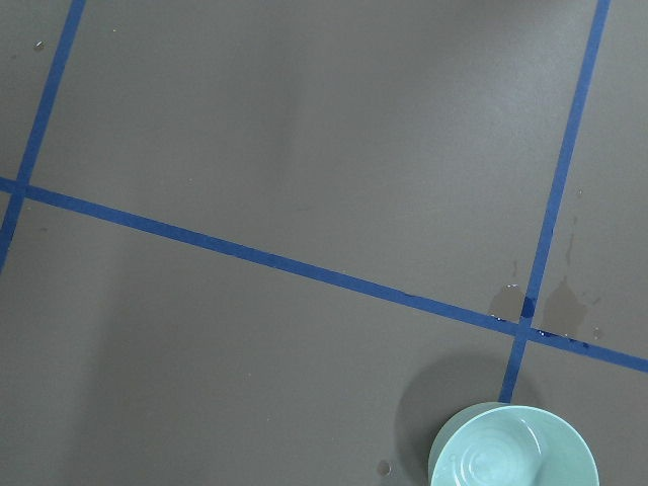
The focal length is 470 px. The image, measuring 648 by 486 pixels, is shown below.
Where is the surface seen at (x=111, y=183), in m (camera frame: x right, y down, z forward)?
(-0.161, -0.047, 0.357)

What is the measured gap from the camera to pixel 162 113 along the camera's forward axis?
0.360 m

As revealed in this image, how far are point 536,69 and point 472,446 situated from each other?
0.981ft

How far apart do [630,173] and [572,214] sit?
58 mm

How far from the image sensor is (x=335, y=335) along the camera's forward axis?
0.363 metres

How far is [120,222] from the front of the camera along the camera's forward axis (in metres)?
0.357

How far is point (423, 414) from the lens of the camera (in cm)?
36.4

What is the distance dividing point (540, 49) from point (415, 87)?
4.15 inches

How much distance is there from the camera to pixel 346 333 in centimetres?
36.3

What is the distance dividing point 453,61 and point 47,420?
416mm

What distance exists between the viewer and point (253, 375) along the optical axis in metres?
0.360

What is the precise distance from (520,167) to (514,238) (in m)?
0.056

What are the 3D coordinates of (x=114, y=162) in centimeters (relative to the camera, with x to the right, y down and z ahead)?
(-15.9, -6.3, 35.8)

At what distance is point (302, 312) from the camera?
362mm

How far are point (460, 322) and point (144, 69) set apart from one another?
312mm

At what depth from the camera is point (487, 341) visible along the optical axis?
0.367 meters

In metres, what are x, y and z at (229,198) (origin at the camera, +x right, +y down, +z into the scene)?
(-0.073, -0.035, 0.361)

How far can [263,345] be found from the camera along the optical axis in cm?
36.0
